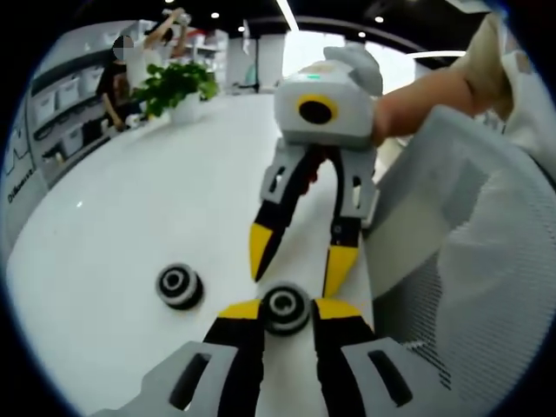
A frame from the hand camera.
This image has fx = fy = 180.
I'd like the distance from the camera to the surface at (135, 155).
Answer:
39.5 centimeters, roughly.
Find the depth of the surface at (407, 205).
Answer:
19.0 centimeters.
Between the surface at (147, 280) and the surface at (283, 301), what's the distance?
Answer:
roughly 14.3 centimeters
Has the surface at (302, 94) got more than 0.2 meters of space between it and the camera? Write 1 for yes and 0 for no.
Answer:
0
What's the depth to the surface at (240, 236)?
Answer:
19.9 centimeters, roughly.
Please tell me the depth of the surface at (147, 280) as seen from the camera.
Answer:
14.4 centimeters from the camera.
